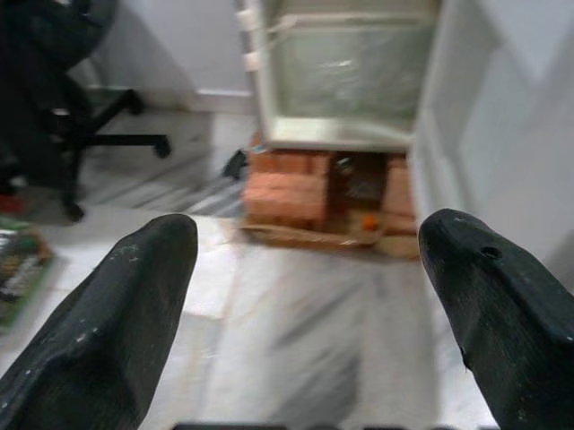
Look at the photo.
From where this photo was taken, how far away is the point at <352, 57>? 781 mm
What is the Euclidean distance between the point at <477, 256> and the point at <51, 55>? 1002 mm
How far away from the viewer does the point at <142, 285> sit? 66 mm
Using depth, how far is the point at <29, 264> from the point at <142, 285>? 1072 mm
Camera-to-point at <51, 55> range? 815 mm
